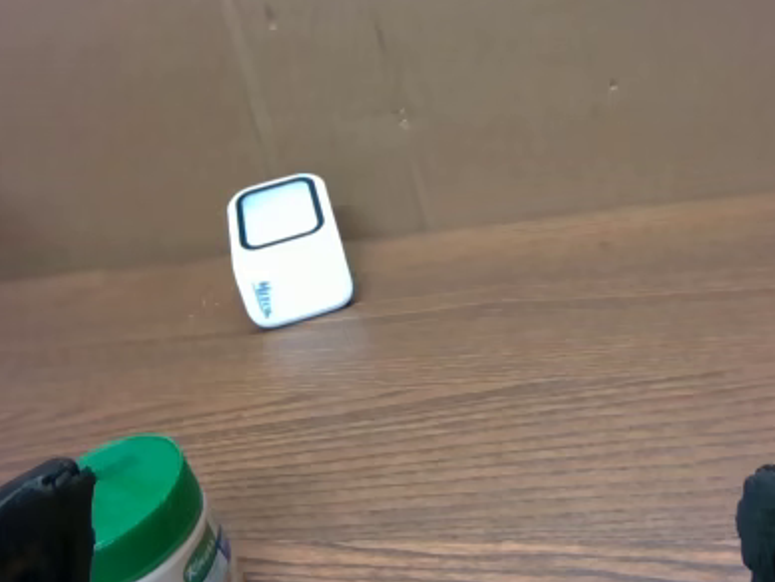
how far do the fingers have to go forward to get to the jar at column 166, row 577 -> About 10.7 cm.
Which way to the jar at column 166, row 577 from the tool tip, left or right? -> Left.
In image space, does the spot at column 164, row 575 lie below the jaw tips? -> Yes.
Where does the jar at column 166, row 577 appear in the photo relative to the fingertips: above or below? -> Below.
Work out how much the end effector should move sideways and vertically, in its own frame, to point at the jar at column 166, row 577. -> Left by 10.7 cm, down by 15.0 cm.
